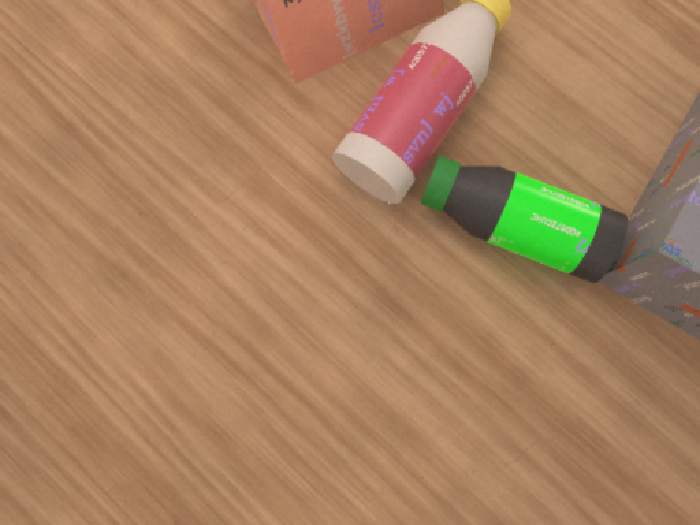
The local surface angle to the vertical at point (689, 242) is 90°.
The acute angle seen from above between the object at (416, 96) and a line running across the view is 56°.
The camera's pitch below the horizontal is 79°.
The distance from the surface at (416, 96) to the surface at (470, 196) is 6.2 cm.
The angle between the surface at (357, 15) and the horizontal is 70°.
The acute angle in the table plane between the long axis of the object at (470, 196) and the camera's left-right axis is 23°.
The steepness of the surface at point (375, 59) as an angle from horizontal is 0°.
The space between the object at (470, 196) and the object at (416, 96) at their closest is 0.4 cm.
